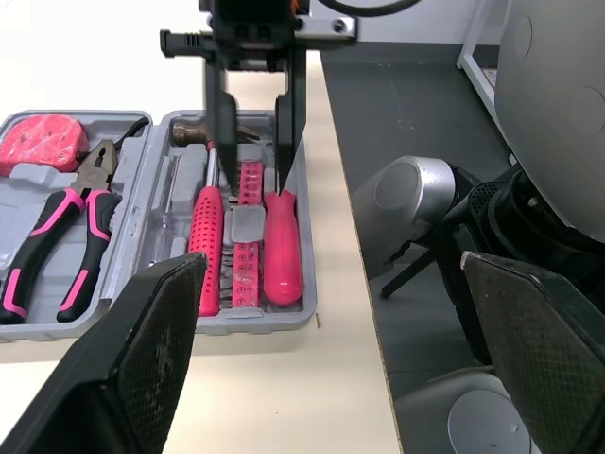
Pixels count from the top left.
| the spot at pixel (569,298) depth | 68mm. |
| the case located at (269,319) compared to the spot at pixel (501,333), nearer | The spot at pixel (501,333). |
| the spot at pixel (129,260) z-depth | 228mm. |
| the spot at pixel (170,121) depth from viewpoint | 311mm. |
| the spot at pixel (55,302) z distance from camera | 219mm. |
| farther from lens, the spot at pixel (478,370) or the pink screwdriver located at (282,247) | The spot at pixel (478,370). |
